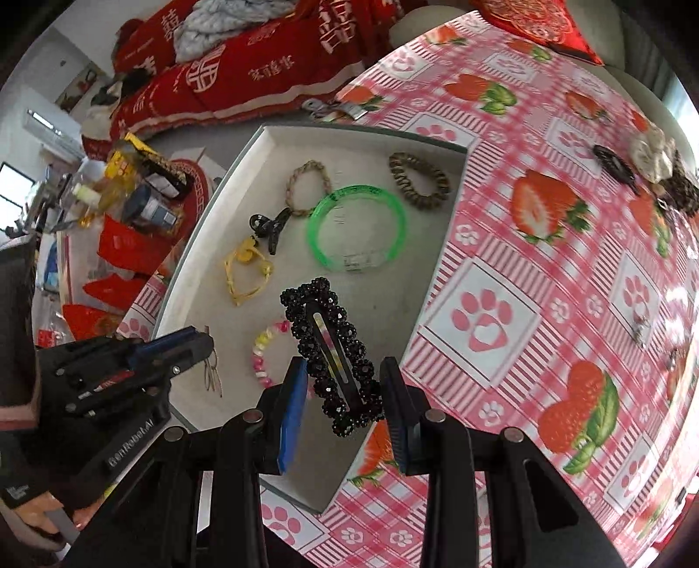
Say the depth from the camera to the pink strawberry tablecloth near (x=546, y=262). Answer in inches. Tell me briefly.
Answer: Close to 6.8 inches.
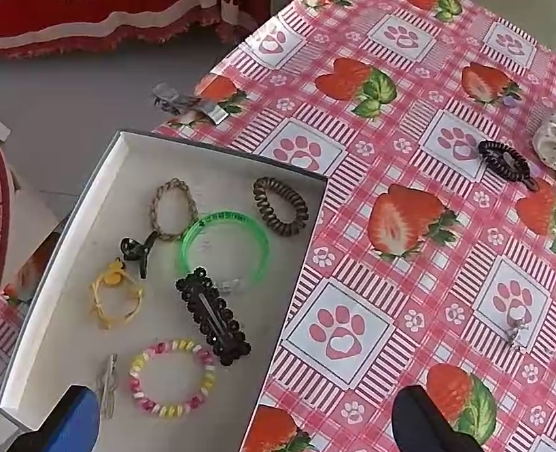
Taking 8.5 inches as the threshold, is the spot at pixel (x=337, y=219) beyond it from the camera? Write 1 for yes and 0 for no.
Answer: 1
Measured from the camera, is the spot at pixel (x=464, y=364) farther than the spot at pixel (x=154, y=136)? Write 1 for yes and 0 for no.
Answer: 0
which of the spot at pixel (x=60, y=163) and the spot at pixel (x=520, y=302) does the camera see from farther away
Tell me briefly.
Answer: That's the spot at pixel (x=60, y=163).
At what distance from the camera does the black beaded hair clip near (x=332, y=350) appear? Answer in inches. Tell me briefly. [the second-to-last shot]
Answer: It's 4.9 inches away.
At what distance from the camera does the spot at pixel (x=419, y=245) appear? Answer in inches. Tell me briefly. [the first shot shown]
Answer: It's roughly 8.0 inches from the lens.
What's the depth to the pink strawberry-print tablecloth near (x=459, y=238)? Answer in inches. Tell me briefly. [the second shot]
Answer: That's 15.3 inches.
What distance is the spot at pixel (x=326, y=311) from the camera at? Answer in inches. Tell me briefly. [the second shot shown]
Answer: Its depth is about 14.2 inches.
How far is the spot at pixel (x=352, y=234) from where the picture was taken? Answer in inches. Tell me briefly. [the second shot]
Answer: The camera is 15.5 inches from the spot at pixel (x=352, y=234).
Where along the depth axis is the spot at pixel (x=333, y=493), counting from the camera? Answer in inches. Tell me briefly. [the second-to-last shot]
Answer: 6.0 inches from the camera.
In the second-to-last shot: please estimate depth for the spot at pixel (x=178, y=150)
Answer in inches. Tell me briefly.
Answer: Depth: 50.7 inches.
